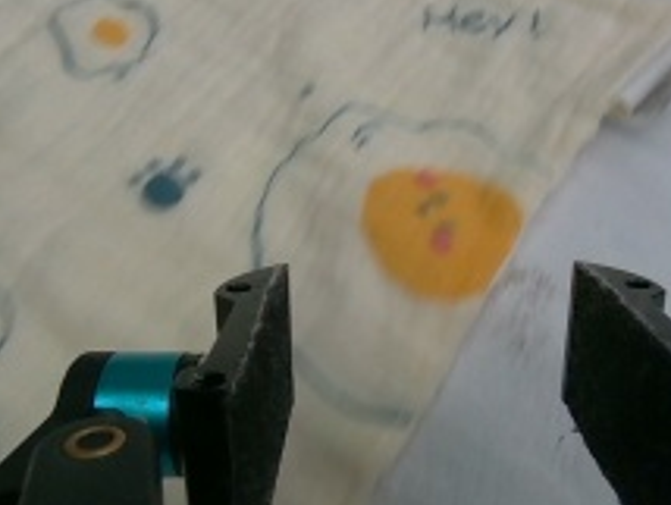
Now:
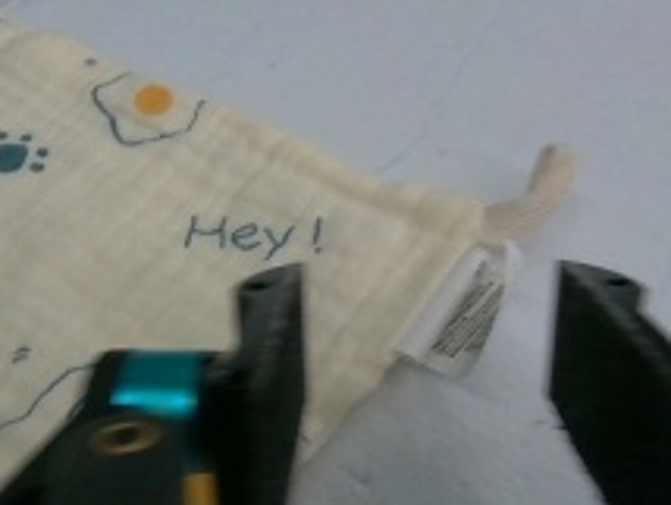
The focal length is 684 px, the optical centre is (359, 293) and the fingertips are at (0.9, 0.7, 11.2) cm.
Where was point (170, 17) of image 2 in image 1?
out of view
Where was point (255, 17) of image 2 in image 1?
out of view
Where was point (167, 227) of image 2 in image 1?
[407, 13]
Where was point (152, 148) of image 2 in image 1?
out of view
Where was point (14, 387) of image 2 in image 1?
[304, 116]
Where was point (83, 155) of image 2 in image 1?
out of view
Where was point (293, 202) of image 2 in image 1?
out of view
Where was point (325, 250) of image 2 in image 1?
[544, 34]
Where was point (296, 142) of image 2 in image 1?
out of view
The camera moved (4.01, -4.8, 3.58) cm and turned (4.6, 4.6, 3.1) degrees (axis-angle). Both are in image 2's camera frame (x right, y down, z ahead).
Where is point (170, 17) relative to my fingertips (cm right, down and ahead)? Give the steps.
In image 1: out of view, so can't triangulate
Depth ≈ 20.6 cm
Right of the camera = (x - centre x) * depth / focal length = (170 - 359) * 20.6 / 684 = -5.7 cm
Down from the camera = (y - centre y) * depth / focal length = (17 - 293) * 20.6 / 684 = -8.3 cm
Offset = (right, down, depth) - fingertips = (-5.7, -8.3, 20.6) - (0.9, 0.7, 11.2) = (-6.6, -9.0, 9.4) cm
Would the fingertips close on that exact spot? no
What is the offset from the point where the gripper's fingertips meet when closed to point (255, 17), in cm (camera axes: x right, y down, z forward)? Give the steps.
In image 1: out of view, so can't triangulate
Depth ≈ 20.9 cm
Right of the camera = (x - centre x) * depth / focal length = (255 - 359) * 20.9 / 684 = -3.2 cm
Down from the camera = (y - centre y) * depth / focal length = (17 - 293) * 20.9 / 684 = -8.4 cm
Offset = (right, down, depth) - fingertips = (-3.2, -8.4, 20.9) - (0.9, 0.7, 11.2) = (-4.1, -9.1, 9.7) cm
Would the fingertips close on that exact spot? no
